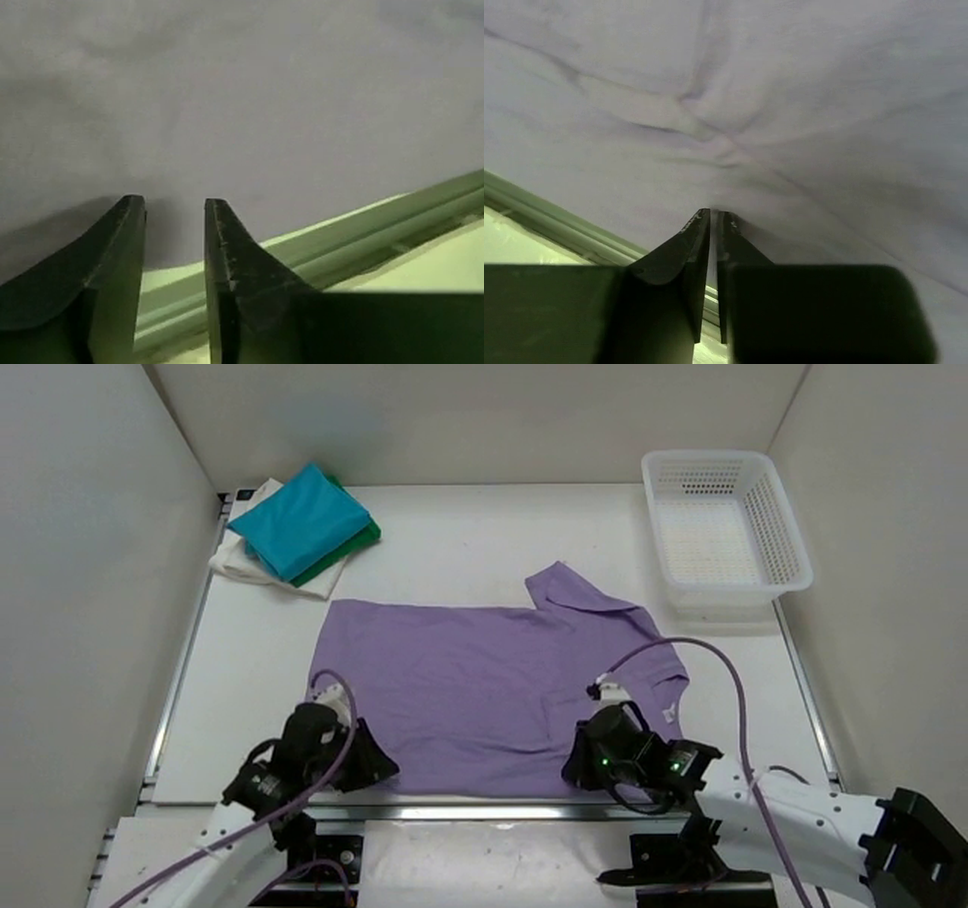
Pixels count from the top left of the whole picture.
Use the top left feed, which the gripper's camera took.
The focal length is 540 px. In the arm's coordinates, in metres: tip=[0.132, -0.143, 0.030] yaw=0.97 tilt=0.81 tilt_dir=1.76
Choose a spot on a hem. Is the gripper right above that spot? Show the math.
Hem: at (339, 207)
Going straight down, the gripper lands at: (136, 186)
Offset right in the image ~ 0.099 m
Offset up in the image ~ -0.034 m
Image right, in the arm's axes = (cos(yaw), sin(yaw)) = (cos(0.97), sin(0.97)) = (0.565, 0.825)
Image up, in the arm's axes = (-sin(yaw), cos(yaw)) = (-0.825, 0.565)
Move = offset right * image right + offset up * image up = 0.099 * (0.565, 0.825) + (-0.034) * (-0.825, 0.565) = (0.084, 0.062) m
Goal = tip + move = (0.132, -0.143) + (0.084, 0.062) = (0.216, -0.081) m
Distance to move = sqrt(0.084**2 + 0.062**2) = 0.104 m
Lined up (within 0.02 m)? 0.104 >= 0.02, so no
